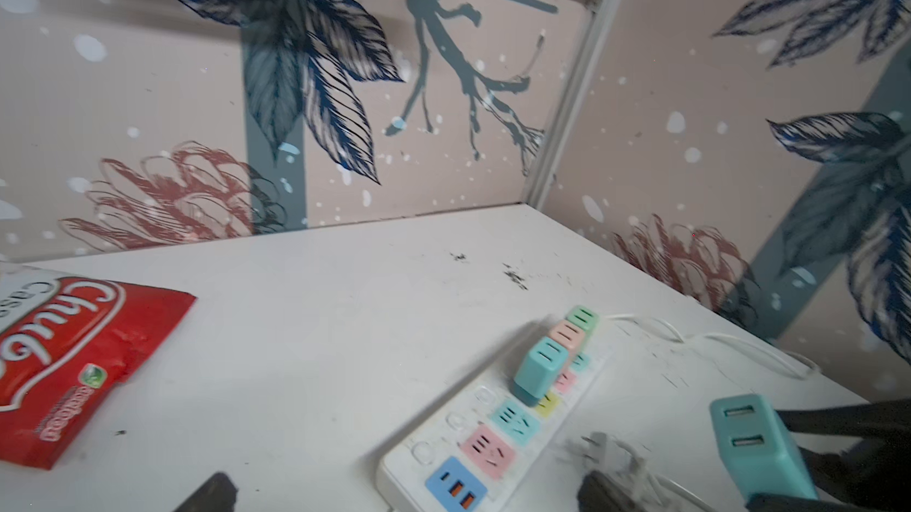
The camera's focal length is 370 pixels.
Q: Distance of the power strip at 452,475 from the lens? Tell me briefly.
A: Depth: 10.4 inches.
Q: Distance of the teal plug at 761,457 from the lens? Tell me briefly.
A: Depth: 6.7 inches.
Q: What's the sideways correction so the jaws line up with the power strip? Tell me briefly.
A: Roughly 1.4 inches to the right for the power strip.
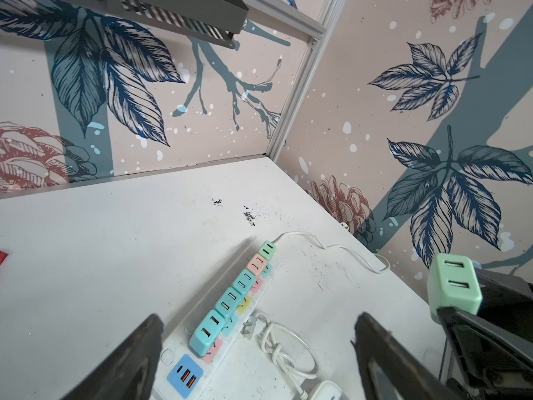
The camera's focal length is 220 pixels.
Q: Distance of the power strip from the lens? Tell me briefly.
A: Depth: 11.1 inches.
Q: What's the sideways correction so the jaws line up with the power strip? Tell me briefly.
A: Roughly 4.0 inches to the left for the power strip.
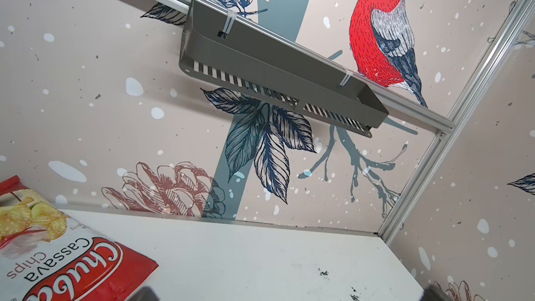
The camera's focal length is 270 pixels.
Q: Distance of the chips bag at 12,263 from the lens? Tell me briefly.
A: Depth: 13.6 inches.
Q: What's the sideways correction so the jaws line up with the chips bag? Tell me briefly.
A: Roughly 13.9 inches to the left for the chips bag.
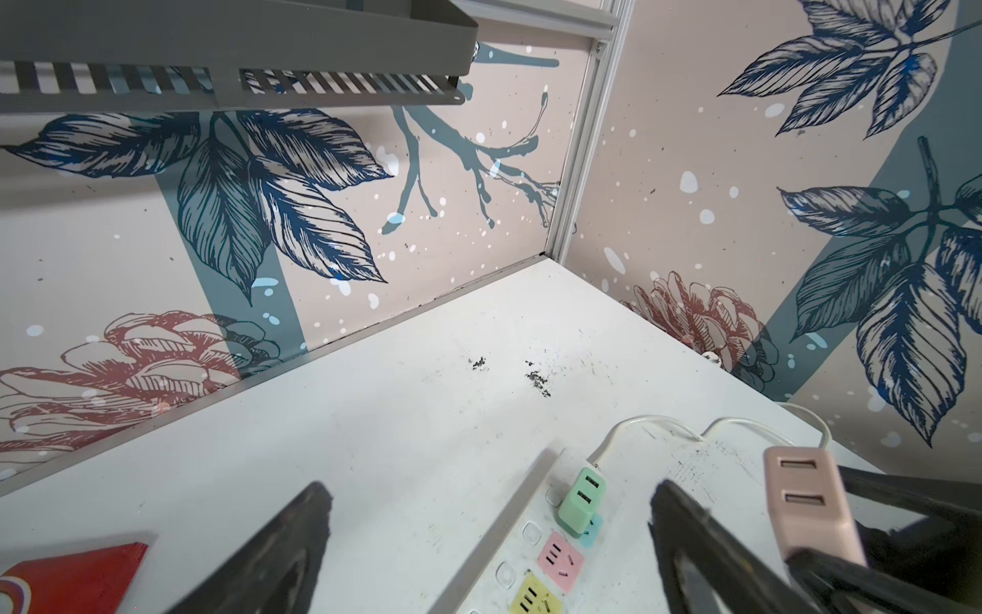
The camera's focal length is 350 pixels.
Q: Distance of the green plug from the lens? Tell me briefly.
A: Depth: 12.4 inches.
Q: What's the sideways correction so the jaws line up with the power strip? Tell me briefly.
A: Roughly 2.0 inches to the right for the power strip.
